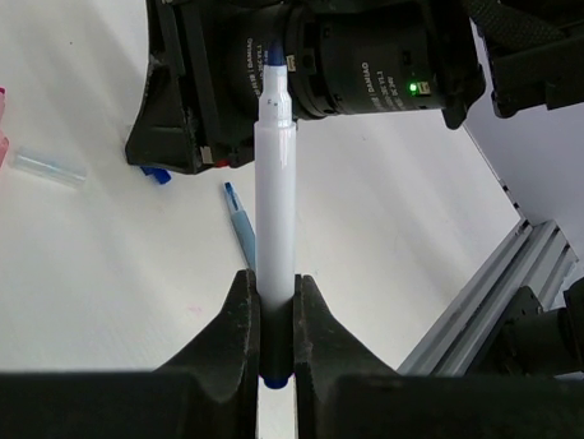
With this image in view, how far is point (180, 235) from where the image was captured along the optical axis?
32.8 centimetres

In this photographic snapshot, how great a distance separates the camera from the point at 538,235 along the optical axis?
2.346 feet

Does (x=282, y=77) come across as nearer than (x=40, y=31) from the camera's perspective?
Yes

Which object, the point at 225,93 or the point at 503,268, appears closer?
the point at 225,93

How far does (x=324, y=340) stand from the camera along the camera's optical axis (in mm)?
94

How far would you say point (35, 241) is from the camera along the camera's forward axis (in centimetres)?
26.7

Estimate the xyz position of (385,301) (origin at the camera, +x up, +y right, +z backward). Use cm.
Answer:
(-7.2, 8.2, -43.3)

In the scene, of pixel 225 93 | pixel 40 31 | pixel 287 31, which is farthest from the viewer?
pixel 40 31

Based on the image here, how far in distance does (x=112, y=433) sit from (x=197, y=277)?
29.3 cm

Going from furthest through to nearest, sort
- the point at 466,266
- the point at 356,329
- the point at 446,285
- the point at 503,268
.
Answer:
the point at 503,268
the point at 466,266
the point at 446,285
the point at 356,329

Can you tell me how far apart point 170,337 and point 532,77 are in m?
0.231

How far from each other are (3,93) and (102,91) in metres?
0.066

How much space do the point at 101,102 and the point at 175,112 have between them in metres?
0.086

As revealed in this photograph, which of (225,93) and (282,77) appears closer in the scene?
(282,77)

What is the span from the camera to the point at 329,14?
212 mm

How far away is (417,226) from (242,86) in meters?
0.321

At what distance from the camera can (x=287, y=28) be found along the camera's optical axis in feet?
0.737

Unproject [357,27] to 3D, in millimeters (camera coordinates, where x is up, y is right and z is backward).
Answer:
(79, 27, -205)

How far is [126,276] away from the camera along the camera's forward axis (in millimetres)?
293

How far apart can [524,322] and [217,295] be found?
34.2cm

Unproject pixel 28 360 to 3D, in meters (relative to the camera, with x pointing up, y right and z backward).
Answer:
(-0.070, -0.130, -0.242)

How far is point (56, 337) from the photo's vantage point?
25.5cm

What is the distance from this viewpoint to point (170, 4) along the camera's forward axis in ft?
0.772
